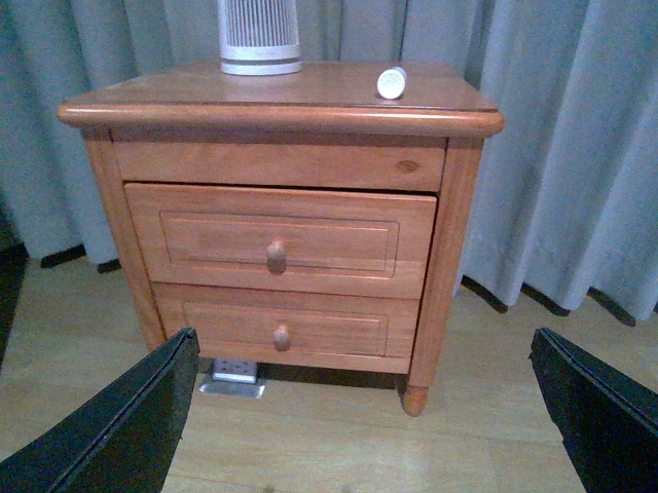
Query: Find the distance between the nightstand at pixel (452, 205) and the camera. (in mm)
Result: approximately 467 mm
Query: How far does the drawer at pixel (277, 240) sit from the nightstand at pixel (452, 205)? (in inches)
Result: approximately 8.4 in
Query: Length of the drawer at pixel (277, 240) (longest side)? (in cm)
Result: approximately 37.0 cm
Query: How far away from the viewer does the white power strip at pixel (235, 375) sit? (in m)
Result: approximately 0.721 m
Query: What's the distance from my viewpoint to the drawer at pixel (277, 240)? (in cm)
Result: approximately 50.9 cm
